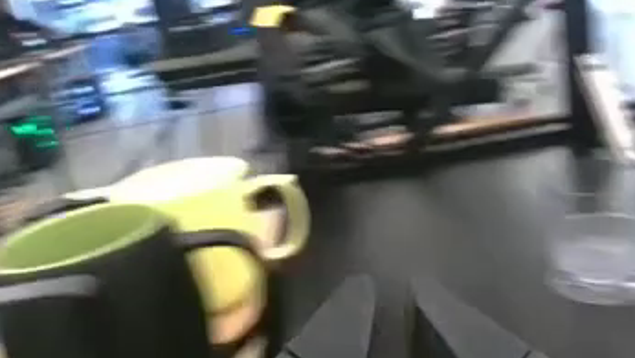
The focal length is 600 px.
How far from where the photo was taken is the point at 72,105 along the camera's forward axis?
448.7 centimetres

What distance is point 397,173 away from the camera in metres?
0.778

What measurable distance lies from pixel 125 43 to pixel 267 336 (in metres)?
4.382

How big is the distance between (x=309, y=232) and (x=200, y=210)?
0.879ft

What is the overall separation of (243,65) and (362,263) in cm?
72.1

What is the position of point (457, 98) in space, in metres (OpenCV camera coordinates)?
(0.188, -0.107, 0.793)

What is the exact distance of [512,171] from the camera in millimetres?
708

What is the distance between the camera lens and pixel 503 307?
440 millimetres

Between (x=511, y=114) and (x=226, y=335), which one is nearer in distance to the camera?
(x=226, y=335)

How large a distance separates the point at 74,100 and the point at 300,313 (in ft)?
14.553

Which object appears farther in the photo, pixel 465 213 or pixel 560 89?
pixel 560 89

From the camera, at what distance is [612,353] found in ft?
1.206

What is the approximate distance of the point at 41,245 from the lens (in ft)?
1.037

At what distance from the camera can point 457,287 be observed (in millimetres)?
481

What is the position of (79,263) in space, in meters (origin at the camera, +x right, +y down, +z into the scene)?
(-0.102, 0.036, 0.256)

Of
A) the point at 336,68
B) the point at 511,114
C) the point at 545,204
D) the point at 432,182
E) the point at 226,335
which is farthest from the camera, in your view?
the point at 511,114

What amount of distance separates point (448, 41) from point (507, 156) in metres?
0.255

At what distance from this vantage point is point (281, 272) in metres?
0.566

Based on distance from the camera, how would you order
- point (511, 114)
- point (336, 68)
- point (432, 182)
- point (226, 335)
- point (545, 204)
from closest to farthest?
point (226, 335) < point (336, 68) < point (545, 204) < point (432, 182) < point (511, 114)

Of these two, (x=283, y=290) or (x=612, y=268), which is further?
(x=283, y=290)

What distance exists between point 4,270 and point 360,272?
33.0cm

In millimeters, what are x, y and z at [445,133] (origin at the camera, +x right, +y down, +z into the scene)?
(183, -65, 849)

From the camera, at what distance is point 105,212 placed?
0.333m
